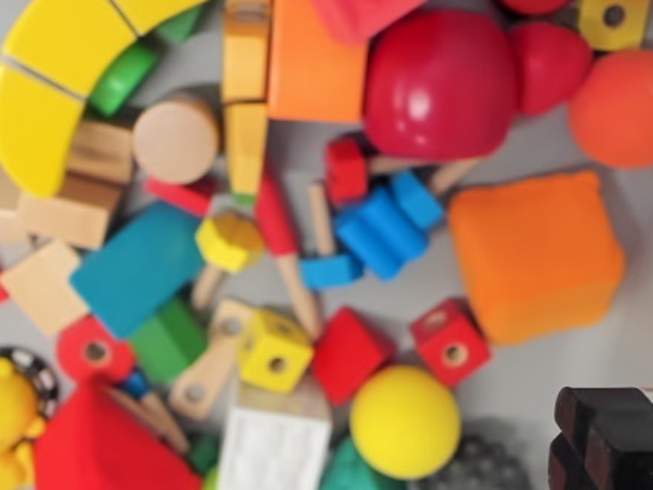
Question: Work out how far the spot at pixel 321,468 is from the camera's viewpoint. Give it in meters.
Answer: 0.431 meters

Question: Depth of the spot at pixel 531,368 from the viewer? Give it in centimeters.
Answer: 47.6 centimeters

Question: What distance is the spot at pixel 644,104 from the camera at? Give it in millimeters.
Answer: 372 millimeters

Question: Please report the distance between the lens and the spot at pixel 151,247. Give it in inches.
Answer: 16.0 inches

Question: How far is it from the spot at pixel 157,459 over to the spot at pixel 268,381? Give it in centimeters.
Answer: 7.5 centimeters

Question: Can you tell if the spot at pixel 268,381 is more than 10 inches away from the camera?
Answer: yep

